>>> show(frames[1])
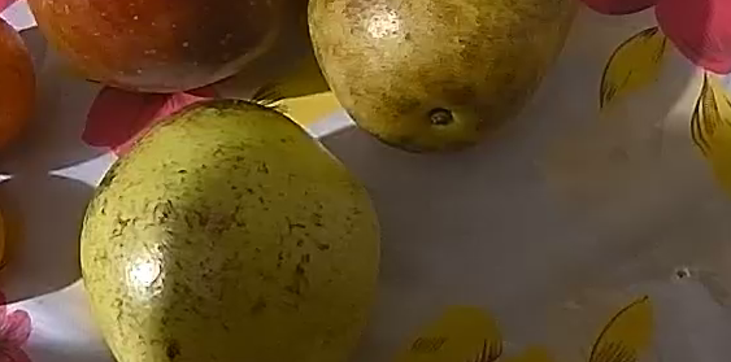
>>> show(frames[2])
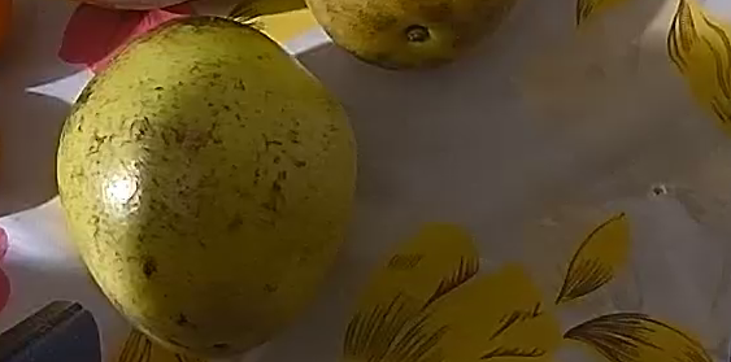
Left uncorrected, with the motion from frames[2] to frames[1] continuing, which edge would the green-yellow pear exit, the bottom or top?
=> bottom
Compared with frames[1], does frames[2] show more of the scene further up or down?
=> down
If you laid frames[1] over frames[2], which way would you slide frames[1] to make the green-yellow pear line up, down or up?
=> up
